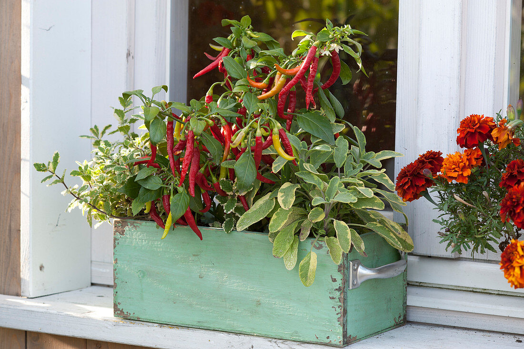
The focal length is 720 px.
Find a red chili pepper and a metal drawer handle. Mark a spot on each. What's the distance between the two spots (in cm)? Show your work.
Red chili pepper: at (296, 78), depth ≈ 104.3 cm
Metal drawer handle: at (374, 272), depth ≈ 107.6 cm
Gap across the image ≈ 30.7 cm
Depth gap = 107.6 − 104.3 = 3.3 cm
Straight-line distance = √(gap across the image² + depth gap²) = √(30.7² + 3.3²) = 30.9 cm
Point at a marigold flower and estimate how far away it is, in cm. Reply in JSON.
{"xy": [412, 181], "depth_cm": 109.0}
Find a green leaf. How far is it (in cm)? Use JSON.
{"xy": [245, 172], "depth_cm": 101.6}
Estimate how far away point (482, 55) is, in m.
1.21
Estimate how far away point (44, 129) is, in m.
1.35
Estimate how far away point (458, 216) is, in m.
1.07
